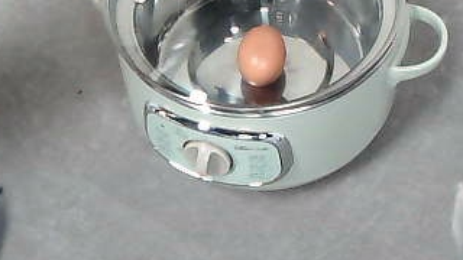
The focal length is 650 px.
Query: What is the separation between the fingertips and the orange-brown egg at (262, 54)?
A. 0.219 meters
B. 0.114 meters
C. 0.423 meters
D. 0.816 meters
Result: C. 0.423 meters
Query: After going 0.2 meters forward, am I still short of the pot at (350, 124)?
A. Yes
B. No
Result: A. Yes
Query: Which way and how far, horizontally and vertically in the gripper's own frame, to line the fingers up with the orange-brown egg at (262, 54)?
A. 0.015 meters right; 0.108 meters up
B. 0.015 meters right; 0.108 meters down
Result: B. 0.015 meters right; 0.108 meters down
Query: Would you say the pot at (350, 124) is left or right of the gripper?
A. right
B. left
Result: A. right
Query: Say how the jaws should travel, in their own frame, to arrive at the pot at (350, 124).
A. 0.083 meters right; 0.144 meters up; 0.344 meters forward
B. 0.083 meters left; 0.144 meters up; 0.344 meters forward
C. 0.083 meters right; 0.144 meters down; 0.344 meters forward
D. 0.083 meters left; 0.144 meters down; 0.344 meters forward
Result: C. 0.083 meters right; 0.144 meters down; 0.344 meters forward
